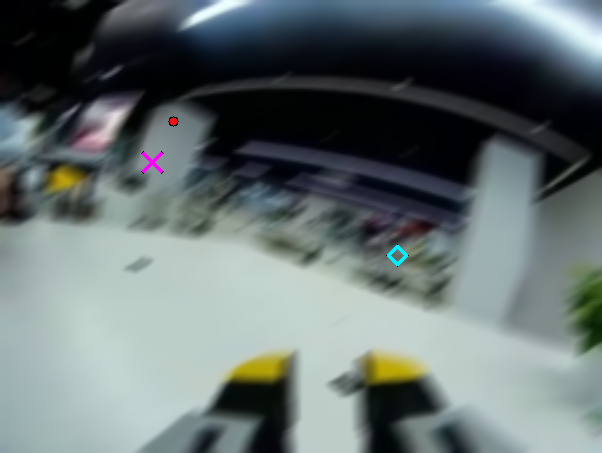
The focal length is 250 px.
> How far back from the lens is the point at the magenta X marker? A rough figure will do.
3.9 m.
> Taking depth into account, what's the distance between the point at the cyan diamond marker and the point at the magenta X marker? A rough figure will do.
4.5 m.
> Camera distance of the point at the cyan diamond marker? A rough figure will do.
3.8 m.
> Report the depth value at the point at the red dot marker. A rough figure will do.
4.0 m.
